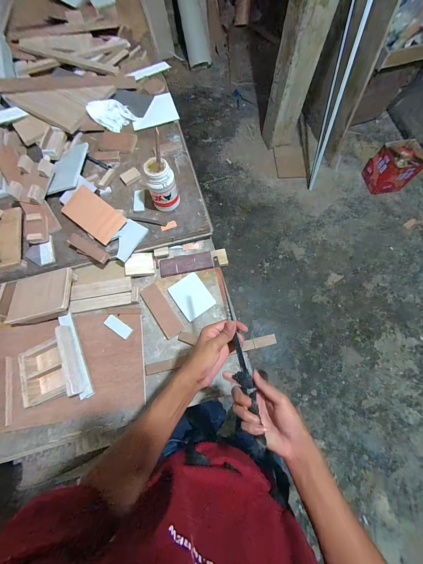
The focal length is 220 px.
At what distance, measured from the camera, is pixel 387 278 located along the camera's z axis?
147.6 centimetres

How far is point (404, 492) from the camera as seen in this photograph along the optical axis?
108.8 cm

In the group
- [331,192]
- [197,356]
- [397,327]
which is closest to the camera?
[197,356]

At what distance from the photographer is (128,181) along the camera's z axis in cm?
68.2

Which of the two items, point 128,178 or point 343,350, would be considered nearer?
point 128,178

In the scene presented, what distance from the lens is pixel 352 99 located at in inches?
51.47

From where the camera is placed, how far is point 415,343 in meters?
1.309

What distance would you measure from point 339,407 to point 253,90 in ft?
8.650

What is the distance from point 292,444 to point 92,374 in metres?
0.481

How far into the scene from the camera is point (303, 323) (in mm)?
1380

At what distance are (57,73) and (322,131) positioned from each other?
1413mm

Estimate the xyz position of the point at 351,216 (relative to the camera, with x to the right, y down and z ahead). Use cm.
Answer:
(103.6, -48.8, 160.5)

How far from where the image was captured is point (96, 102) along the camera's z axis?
0.731 m

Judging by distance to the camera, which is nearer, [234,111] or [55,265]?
[55,265]

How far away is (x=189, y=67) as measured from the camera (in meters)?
2.093

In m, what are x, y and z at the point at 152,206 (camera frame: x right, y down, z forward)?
(-0.182, -0.231, 0.663)

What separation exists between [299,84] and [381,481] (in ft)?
7.736

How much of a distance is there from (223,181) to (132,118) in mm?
1066

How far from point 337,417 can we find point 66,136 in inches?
70.04

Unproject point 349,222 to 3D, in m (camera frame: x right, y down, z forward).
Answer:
(1.016, -0.438, 1.593)

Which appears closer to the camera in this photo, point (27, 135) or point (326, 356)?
point (27, 135)

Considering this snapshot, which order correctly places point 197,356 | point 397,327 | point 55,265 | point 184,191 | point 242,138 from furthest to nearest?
point 242,138 → point 397,327 → point 184,191 → point 55,265 → point 197,356

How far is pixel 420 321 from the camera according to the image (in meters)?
1.353
